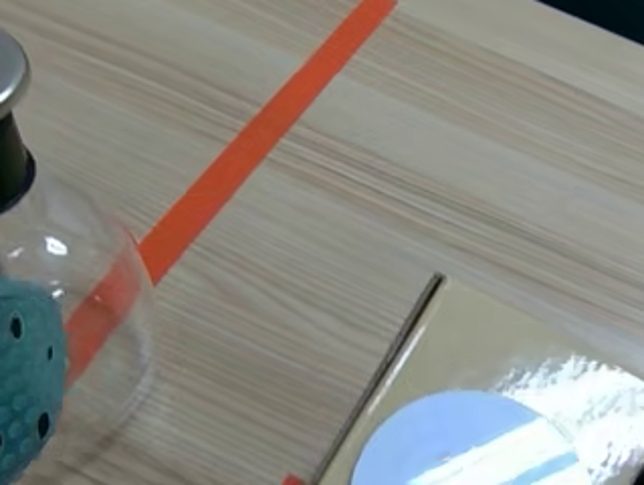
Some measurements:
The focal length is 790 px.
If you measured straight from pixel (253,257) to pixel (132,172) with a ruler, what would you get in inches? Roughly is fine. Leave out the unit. 3
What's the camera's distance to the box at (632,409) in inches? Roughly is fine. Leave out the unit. 9
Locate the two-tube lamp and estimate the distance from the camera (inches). two-tube lamp not visible
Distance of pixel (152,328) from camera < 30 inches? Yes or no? yes
